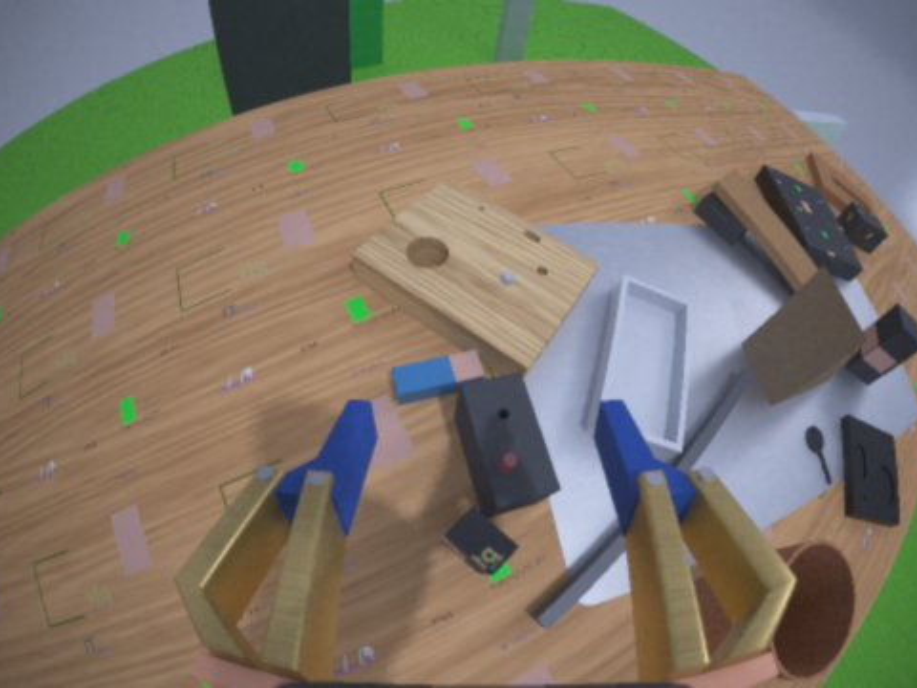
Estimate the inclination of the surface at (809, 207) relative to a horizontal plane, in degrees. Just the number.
0
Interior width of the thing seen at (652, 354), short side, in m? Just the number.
0.06
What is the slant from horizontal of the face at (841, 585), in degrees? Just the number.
89
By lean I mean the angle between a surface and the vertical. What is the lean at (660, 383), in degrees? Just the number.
90
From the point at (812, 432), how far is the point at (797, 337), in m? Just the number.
0.11
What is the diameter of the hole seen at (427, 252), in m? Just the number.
0.03
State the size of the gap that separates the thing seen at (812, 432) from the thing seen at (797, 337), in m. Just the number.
0.03
